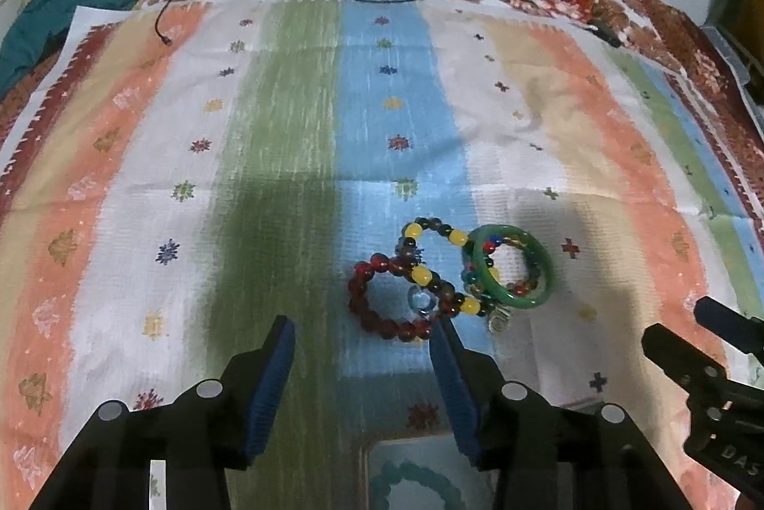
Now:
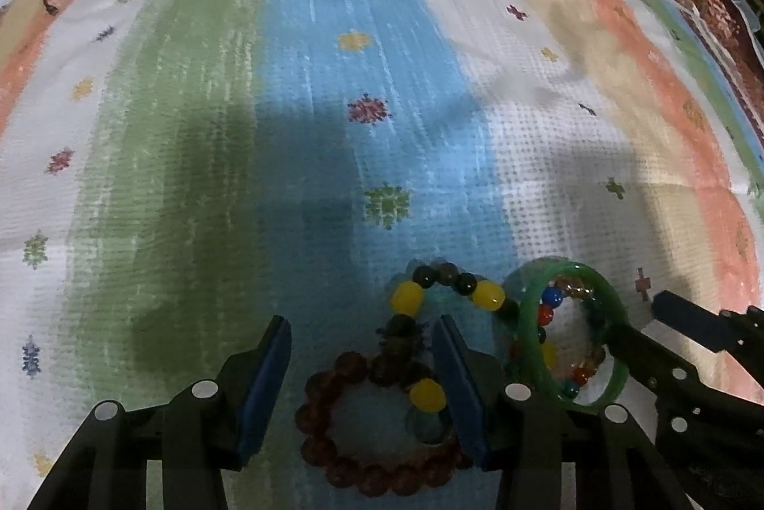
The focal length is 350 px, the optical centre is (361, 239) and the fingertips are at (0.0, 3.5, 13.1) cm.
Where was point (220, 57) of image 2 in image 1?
[313, 104]
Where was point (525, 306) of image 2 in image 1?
[477, 244]
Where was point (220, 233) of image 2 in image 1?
[318, 192]
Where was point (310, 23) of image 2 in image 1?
[367, 90]
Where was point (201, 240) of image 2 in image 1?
[303, 196]
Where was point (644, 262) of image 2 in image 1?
[570, 236]
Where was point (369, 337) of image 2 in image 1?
[391, 250]
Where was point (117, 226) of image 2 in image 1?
[249, 185]
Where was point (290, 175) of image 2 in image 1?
[354, 170]
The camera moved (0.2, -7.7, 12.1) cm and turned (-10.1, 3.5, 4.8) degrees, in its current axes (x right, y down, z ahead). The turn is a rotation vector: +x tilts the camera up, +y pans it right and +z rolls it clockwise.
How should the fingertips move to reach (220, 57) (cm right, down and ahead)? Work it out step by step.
In image 1: (313, 104)
Lens distortion: too large to triangulate
Estimated depth ≈ 17.5 cm
Right of the camera ≈ -8.3 cm
Down from the camera ≈ -10.8 cm
Offset = (right, down, depth) − fingertips = (-8.3, -10.8, 17.5) − (0.0, 3.5, 13.1) = (-8.3, -14.3, 4.4) cm
Between the fingers? no
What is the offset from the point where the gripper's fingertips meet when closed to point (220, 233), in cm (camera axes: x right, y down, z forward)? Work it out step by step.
In image 1: (318, 192)
Lens distortion: small
With the camera's turn undone = (318, 192) rotated by (10.1, -3.5, -4.8) degrees = (287, 131)
Disparity in y = 131 − 233 = -102 px
Pixels from centre = 131 − 239 = -108 px
Depth = (focal length × move down − pixels from centre × move ahead) / disparity = (350 × (-7.7) − (-108) × 12.1) / (-102) = (-2695 − (-1306.8)) / (-102) = -1388.2 / (-102) = 13.6 cm
Right of the camera ≈ -5.8 cm
Down from the camera ≈ -0.2 cm
Offset = (right, down, depth) − fingertips = (-5.8, -0.2, 13.6) − (0.0, 3.5, 13.1) = (-5.8, -3.7, 0.5) cm
Between the fingers? no
